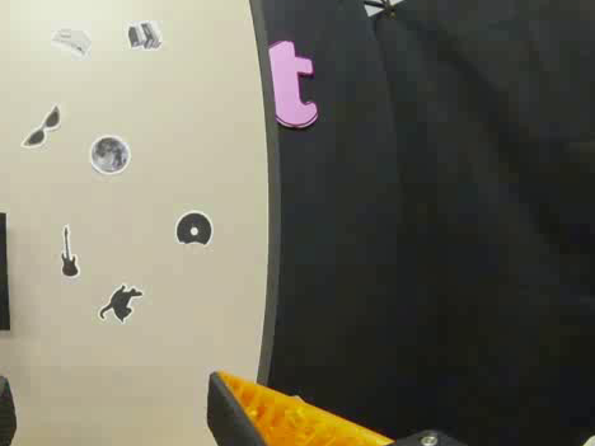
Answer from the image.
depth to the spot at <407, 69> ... 45.7 inches
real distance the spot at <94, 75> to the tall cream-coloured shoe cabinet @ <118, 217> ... 6.4 inches
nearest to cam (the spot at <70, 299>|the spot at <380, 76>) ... the spot at <70, 299>
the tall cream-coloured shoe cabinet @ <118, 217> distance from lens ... 14.0 inches
